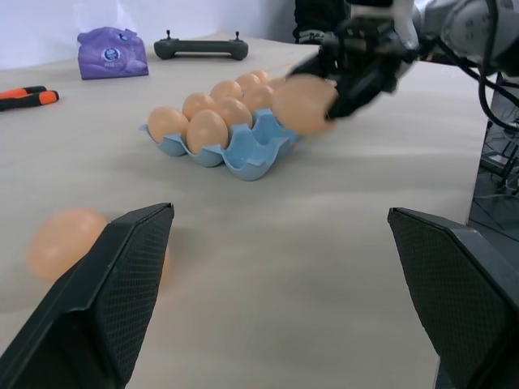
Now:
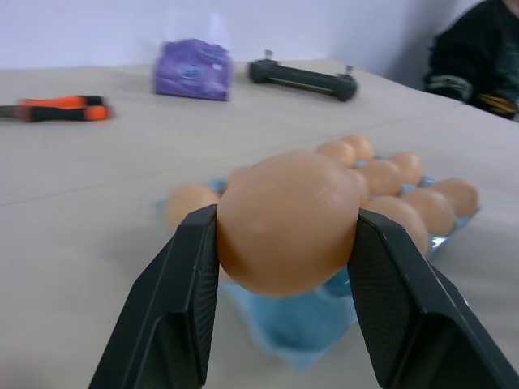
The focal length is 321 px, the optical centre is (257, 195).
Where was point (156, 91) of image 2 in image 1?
[83, 78]
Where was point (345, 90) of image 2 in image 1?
[239, 50]
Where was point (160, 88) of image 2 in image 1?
[87, 74]
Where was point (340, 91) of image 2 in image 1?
[236, 52]
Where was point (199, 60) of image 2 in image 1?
[116, 43]
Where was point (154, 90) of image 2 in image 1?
[81, 77]
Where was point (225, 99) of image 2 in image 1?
[146, 73]
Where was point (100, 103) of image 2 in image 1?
[46, 90]
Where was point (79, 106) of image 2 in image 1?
[31, 93]
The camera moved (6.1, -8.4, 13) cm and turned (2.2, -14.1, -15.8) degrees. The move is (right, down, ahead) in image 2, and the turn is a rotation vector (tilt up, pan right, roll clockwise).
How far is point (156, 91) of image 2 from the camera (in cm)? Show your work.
Same point in image 1: (83, 78)
Lens distortion: small
Corrected for the turn = (83, 78) rotated by (-2.2, 14.1, 15.8) degrees = (207, 72)
Parallax in x = 207 - 156 = 51 px
Pixels from centre = 207 - 257 = -50 px
Depth = (focal length × move right - pixels from centre × move ahead) / parallax = (321 × 6.1 - (-50) × 13) / 51 = (1958.1 - (-650)) / 51 = 2608.1 / 51 = 51.1 cm
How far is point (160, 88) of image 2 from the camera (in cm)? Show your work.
Same point in image 1: (87, 74)
Lens distortion: small
Corrected for the turn = (87, 74) rotated by (-2.2, 14.1, 15.8) degrees = (212, 69)
Parallax in x = 212 - 160 = 52 px
Pixels from centre = 212 - 257 = -45 px
Depth = (focal length × move right - pixels from centre × move ahead) / parallax = (321 × 6.1 - (-45) × 13) / 52 = (1958.1 - (-585)) / 52 = 2543.1 / 52 = 48.9 cm
